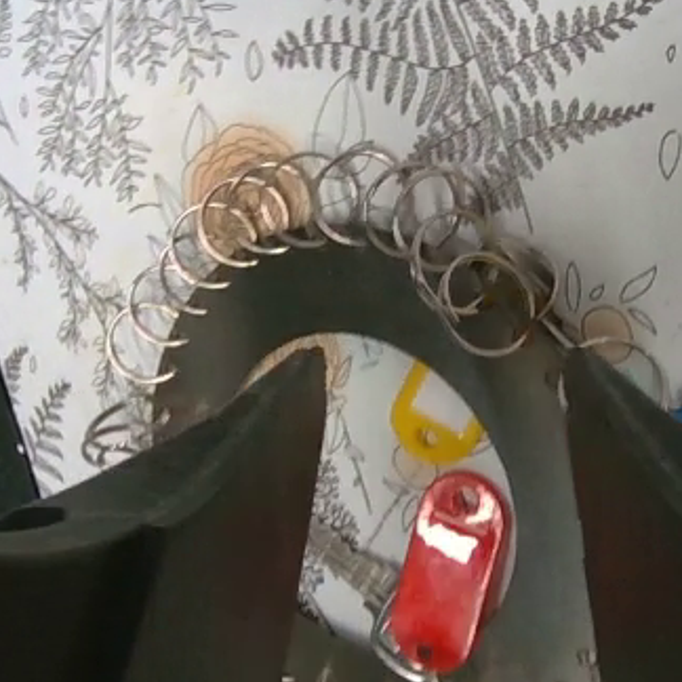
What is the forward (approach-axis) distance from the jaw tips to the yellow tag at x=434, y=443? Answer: Around 15 millimetres forward.
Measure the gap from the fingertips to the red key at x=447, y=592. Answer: I'd put it at 77 millimetres.
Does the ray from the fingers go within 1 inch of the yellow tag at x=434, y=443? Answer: Nope.
